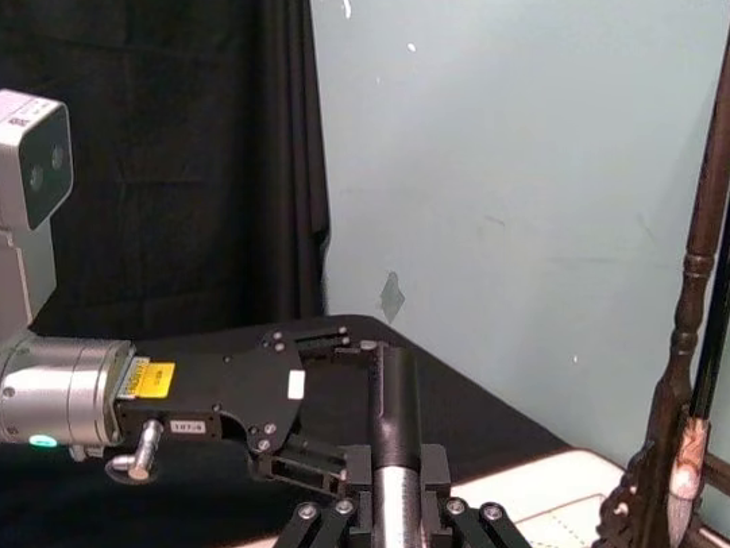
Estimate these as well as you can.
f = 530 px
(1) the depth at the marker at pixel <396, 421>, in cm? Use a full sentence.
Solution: The marker at pixel <396, 421> is at a depth of 15.3 centimeters.
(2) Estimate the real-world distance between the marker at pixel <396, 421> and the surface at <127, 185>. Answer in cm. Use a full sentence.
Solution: The estimated distance from the surface at <127, 185> to the marker at pixel <396, 421> is 81.1 centimeters.
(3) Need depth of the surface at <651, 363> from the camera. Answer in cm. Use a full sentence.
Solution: In this image, the depth of the surface at <651, 363> is roughly 40.7 centimeters.
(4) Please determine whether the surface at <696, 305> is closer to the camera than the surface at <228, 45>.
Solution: Yes
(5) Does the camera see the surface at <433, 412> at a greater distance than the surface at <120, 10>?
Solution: No
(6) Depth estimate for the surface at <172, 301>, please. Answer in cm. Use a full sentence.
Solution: The surface at <172, 301> has a depth from the camera of 91.6 centimeters.
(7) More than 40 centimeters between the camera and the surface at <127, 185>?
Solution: Yes
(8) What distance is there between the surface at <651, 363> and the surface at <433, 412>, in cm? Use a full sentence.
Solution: distance from the surface at <651, 363> to the surface at <433, 412> is roughly 21.4 centimeters
